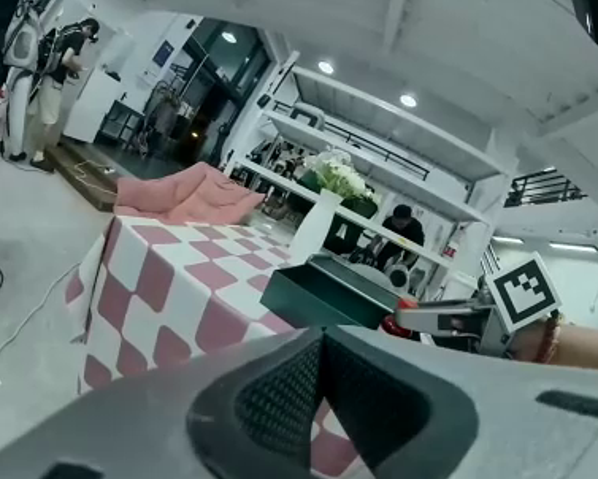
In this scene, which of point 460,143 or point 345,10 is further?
point 345,10

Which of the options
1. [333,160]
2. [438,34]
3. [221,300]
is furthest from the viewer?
[438,34]

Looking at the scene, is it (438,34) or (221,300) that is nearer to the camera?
(221,300)

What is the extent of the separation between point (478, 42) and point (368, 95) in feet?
4.08

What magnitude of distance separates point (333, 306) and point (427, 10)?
2469 millimetres

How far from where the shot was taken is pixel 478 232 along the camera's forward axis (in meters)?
1.69

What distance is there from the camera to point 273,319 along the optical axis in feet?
1.10

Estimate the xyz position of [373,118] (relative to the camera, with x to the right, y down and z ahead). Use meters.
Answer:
(0.631, -1.031, 1.819)

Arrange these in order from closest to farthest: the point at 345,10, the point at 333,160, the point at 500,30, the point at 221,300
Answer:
the point at 221,300
the point at 333,160
the point at 500,30
the point at 345,10

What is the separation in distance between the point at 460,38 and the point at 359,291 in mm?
2503

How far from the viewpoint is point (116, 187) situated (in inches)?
89.88

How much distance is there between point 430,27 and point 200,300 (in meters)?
2.67

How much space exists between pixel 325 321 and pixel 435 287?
212.9 centimetres

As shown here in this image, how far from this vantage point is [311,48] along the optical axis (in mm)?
5509

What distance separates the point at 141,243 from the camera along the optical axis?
0.35 m

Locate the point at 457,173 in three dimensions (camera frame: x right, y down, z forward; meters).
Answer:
(1.532, -0.612, 1.977)

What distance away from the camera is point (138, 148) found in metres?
3.99

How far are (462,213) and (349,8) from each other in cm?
227.1

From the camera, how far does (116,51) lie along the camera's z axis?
100.10 inches

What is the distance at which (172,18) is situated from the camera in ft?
9.74

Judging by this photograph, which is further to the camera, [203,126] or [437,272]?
[203,126]

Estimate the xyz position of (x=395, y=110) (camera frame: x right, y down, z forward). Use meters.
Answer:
(0.710, -0.949, 1.526)

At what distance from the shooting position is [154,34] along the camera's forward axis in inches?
115.34
